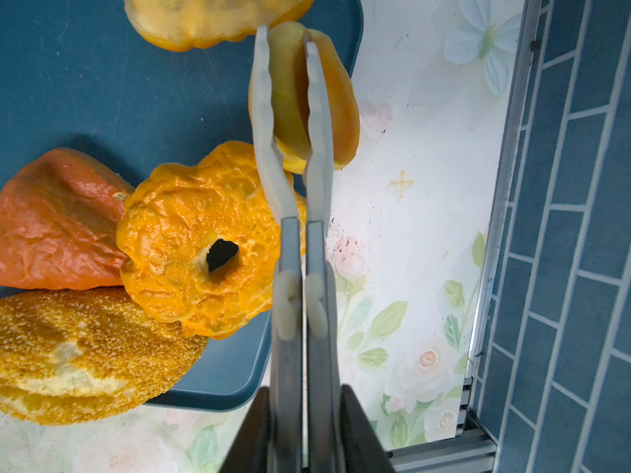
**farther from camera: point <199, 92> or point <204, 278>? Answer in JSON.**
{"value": "point <199, 92>"}

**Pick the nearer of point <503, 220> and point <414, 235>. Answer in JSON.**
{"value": "point <414, 235>"}

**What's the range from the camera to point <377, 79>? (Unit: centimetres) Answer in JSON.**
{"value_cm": 25.7}

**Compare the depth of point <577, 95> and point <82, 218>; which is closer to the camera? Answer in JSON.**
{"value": "point <82, 218>"}

